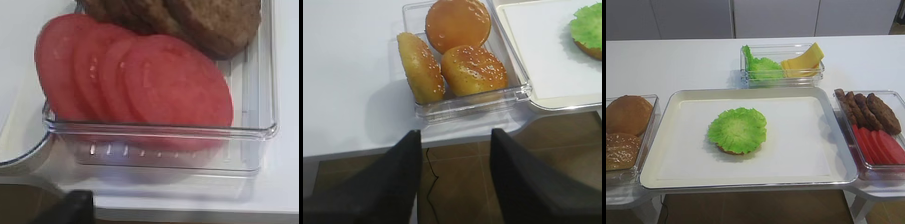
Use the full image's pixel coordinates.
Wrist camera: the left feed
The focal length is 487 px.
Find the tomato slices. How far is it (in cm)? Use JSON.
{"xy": [133, 82], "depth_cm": 28.7}
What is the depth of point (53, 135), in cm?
30.0
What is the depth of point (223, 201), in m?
0.30
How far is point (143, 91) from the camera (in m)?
0.29
